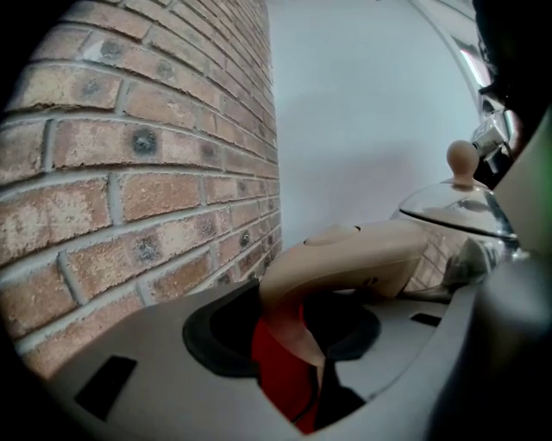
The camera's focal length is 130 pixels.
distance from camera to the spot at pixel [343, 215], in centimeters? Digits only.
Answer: 46.2
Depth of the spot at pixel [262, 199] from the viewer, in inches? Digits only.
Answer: 14.9
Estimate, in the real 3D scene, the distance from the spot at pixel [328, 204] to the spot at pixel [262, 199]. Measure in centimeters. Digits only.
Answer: 24.8
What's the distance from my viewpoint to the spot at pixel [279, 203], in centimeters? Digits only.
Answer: 51.3
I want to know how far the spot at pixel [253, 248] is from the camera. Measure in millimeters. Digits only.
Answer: 329
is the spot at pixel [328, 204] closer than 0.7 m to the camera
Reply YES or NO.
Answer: YES
